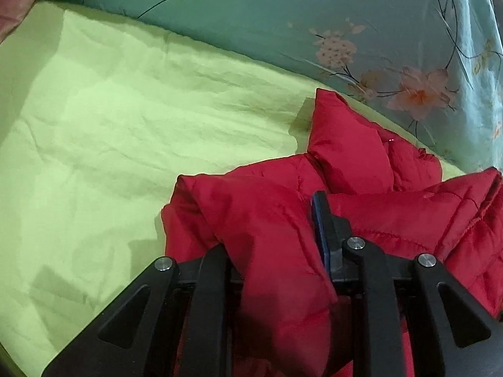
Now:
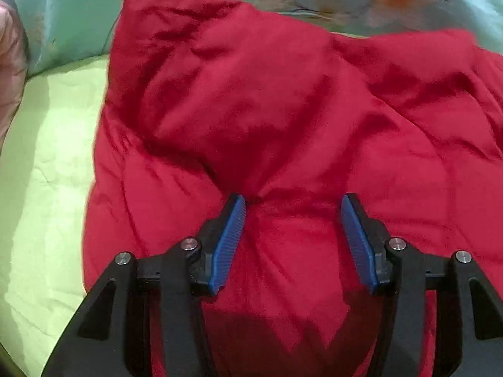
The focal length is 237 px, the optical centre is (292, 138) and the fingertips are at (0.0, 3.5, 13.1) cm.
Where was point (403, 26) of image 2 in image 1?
[410, 115]
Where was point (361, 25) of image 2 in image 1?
[382, 105]
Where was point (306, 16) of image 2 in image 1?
[346, 82]
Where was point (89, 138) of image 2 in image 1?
[107, 117]
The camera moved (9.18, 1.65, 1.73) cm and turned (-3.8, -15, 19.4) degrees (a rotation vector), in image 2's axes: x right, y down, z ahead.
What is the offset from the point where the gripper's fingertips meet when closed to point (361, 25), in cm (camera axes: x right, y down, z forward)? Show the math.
In image 1: (382, 105)
Lens distortion: large, but it has little effect on this depth
Corrected for the turn = (382, 105) rotated by (3.8, 15, -19.4) degrees = (441, 39)
Parallax in x = 441 - 361 = 80 px
Pixels from centre = 441 - 292 = 149 px
Depth = (focal length * move right - pixels from centre * move ahead) / parallax = (237 * 9.18 - 149 * 1.73) / 80 = (2175.66 - 257.77) / 80 = 1917.89 / 80 = 24.0 cm
Right of the camera ~ 7.9 cm
Down from the camera ~ -12.9 cm
Offset = (right, down, depth) - fingertips = (7.9, -12.9, 24.0) - (0.0, 3.5, 13.1) = (7.9, -16.4, 10.9) cm
Between the fingers? no
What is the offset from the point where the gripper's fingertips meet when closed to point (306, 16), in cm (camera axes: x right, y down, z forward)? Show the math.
In image 1: (346, 82)
Lens distortion: large, but it has little effect on this depth
Corrected for the turn = (346, 82) rotated by (3.8, 15, -19.4) degrees = (390, 32)
Parallax in x = 390 - 306 = 84 px
Pixels from centre = 390 - 292 = 98 px
Depth = (focal length * move right - pixels from centre * move ahead) / parallax = (237 * 9.18 - 98 * 1.73) / 84 = (2175.66 - 169.54) / 84 = 2006.12 / 84 = 23.9 cm
Right of the camera ~ 1.5 cm
Down from the camera ~ -13.5 cm
Offset = (right, down, depth) - fingertips = (1.5, -13.5, 23.9) - (0.0, 3.5, 13.1) = (1.5, -17.0, 10.8) cm
Between the fingers? no
